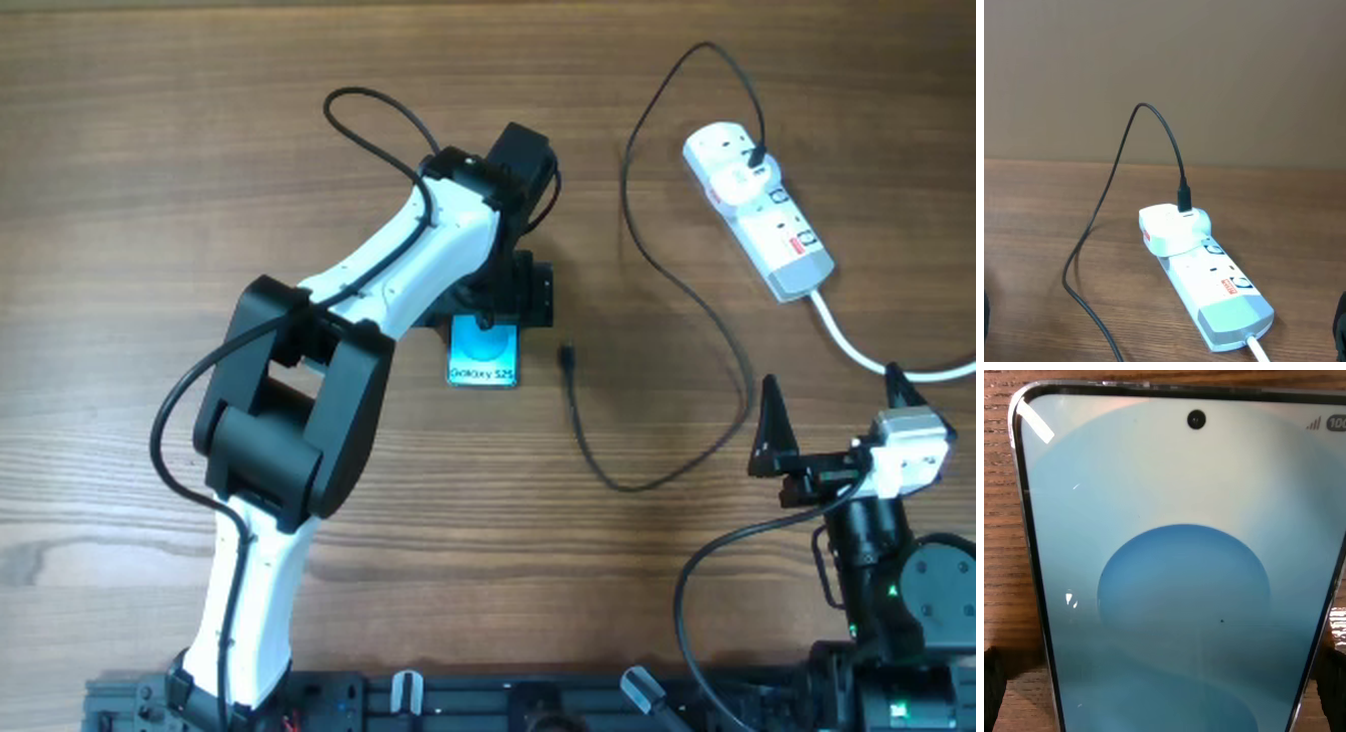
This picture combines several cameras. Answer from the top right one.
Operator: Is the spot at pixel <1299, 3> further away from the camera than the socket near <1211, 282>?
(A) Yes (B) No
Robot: A
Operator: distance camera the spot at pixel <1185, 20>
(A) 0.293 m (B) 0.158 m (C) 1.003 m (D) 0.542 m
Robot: D
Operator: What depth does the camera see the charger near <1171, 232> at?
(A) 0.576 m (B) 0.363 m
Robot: B
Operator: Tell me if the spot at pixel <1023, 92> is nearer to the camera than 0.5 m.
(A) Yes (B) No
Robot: B
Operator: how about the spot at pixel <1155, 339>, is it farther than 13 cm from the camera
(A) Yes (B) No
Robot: A
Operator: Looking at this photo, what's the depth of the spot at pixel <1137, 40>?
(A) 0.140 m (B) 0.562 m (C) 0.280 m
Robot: B
